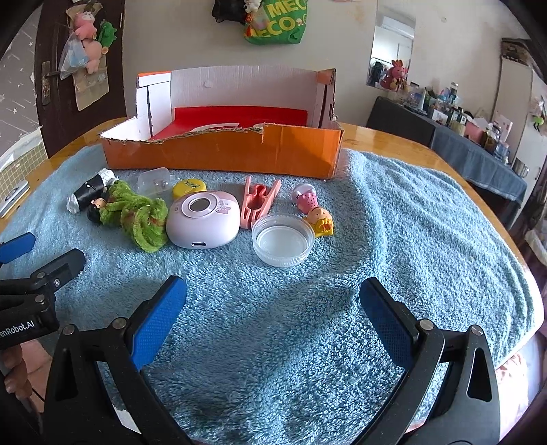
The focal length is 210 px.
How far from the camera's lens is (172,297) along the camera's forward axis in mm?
93

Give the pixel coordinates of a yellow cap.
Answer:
(189,187)

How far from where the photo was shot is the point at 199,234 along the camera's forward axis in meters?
0.14

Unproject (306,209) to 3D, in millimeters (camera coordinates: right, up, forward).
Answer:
(28, 9, 169)

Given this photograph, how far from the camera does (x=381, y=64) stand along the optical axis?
0.81 m

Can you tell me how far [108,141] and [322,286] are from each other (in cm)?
29.7

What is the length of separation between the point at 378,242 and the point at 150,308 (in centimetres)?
15.2

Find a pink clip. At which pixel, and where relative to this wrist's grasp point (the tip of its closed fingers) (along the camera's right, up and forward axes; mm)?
(258, 202), offset (-12, 52, 48)

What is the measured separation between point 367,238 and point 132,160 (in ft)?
0.92

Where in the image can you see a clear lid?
(283, 240)

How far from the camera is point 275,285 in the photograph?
4.94 inches

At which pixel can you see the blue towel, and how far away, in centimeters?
[393, 219], 16.8 centimeters

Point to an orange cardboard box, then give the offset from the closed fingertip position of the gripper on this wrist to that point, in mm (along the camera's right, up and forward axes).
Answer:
[222, 154], offset (-52, 105, 81)

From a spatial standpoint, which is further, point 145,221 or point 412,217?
point 412,217

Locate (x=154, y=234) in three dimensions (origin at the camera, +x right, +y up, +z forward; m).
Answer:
(-0.086, -0.010, 0.138)

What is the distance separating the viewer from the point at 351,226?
0.523 ft

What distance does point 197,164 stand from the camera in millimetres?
222

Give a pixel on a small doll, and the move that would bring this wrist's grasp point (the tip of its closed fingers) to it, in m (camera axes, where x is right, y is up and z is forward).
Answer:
(316, 212), offset (0.032, 0.042, 0.025)

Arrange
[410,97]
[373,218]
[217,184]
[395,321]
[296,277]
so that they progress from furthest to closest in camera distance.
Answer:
1. [410,97]
2. [217,184]
3. [373,218]
4. [296,277]
5. [395,321]

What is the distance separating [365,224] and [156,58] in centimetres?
137.0

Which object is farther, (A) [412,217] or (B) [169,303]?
(A) [412,217]

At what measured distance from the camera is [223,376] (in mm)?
81

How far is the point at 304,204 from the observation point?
0.17 metres
